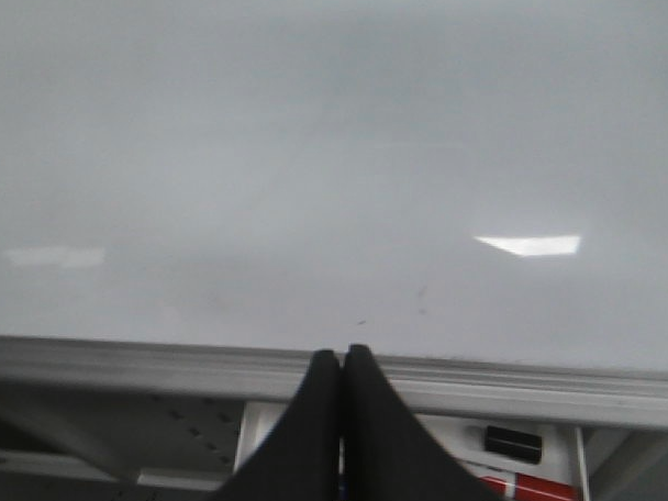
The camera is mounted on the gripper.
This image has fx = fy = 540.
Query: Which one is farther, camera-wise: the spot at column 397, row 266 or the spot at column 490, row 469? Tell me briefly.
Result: Looks like the spot at column 490, row 469.
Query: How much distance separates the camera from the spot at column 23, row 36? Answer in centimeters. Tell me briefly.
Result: Around 20.0cm.
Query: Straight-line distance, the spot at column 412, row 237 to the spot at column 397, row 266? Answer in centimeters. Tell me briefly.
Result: I get 1.1cm.
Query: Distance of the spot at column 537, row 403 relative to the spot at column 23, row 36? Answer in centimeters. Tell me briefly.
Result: roughly 22.3cm
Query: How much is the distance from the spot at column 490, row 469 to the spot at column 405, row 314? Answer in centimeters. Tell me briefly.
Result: Roughly 18.9cm in a straight line.
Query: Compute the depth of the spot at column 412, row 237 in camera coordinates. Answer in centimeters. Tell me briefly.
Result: It's about 18.5cm away.
